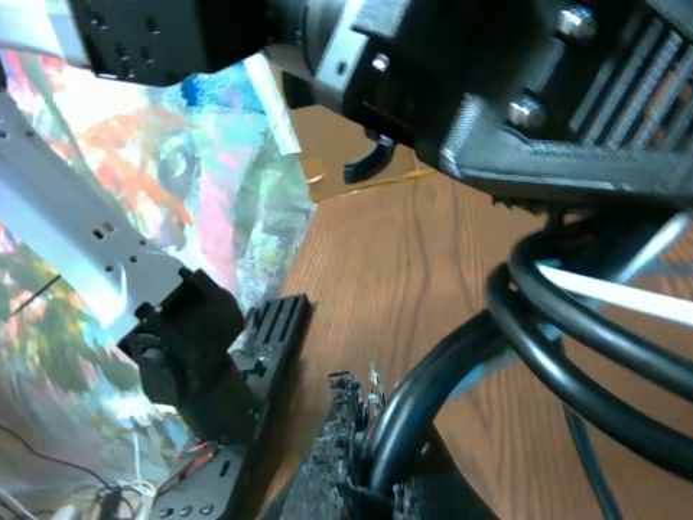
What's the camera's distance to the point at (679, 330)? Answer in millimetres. approx. 394 mm
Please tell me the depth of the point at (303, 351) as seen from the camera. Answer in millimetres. approx. 541 mm
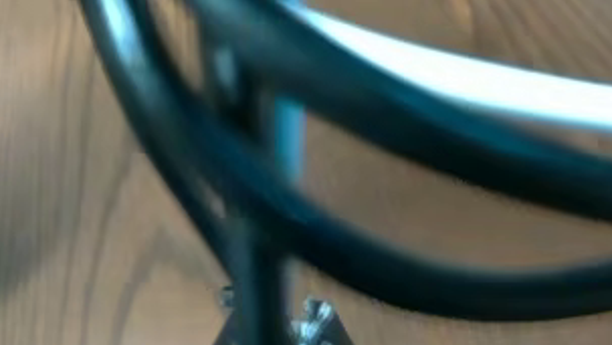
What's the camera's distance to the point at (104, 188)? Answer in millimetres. approx. 391 mm
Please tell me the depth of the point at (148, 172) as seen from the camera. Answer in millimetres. approx. 392 mm
